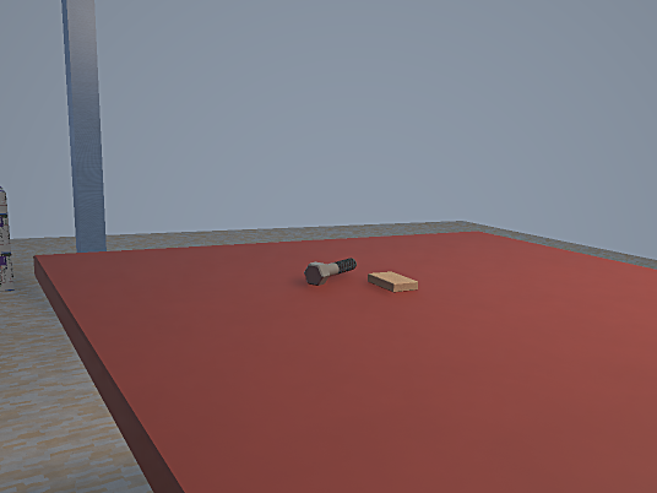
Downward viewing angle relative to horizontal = 10°
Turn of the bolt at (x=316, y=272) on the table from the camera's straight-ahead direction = 33°
